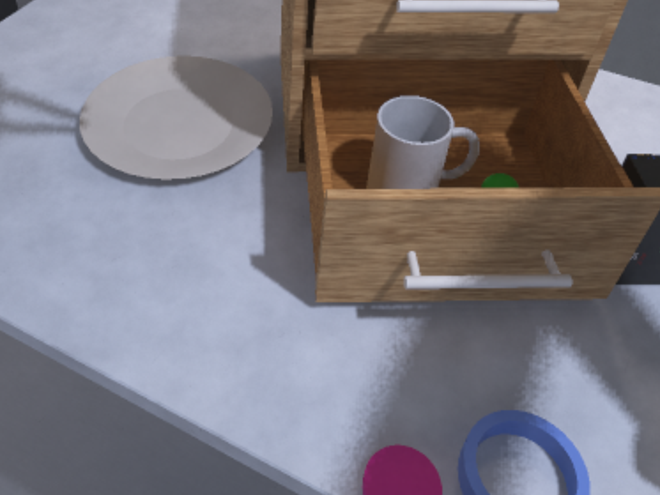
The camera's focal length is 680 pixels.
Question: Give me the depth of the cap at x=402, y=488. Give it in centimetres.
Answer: 57

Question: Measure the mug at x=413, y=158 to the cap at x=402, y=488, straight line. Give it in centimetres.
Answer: 29

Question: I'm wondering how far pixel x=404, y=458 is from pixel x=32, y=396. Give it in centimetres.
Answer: 93

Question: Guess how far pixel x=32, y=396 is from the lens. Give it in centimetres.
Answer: 128

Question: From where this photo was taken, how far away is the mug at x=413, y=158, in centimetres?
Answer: 67

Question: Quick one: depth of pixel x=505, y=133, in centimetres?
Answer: 84

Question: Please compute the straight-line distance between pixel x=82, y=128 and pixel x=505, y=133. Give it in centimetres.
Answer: 51

